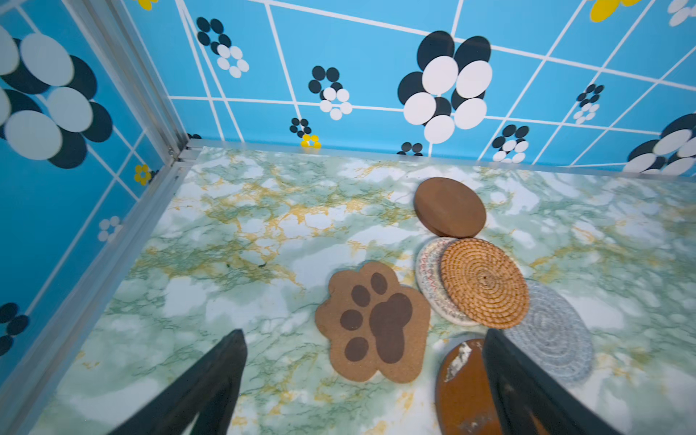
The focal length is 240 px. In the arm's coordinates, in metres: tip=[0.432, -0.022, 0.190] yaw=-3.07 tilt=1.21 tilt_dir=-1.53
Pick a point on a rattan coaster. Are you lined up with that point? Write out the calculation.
Rattan coaster: at (483, 281)
Spot straight below the gripper: (340, 400)
Error right in the image ≈ 0.167 m
Error up in the image ≈ 0.109 m
Image right, in the arm's axes = (cos(yaw), sin(yaw)) = (cos(-3.07), sin(-3.07)) = (-0.997, -0.072)
Image up, in the arm's axes = (-sin(yaw), cos(yaw)) = (0.072, -0.997)
Move = error right × image right + error up × image up = 0.167 × (-0.997, -0.072) + 0.109 × (0.072, -0.997) = (-0.159, -0.121) m
Goal = tip + move = (0.432, -0.022) + (-0.159, -0.121) = (0.273, -0.143) m
Distance to move = √((-0.159)² + (-0.121)²) = 0.200 m
Lined up (within 0.02 m)? 0.200 ≥ 0.02, so no
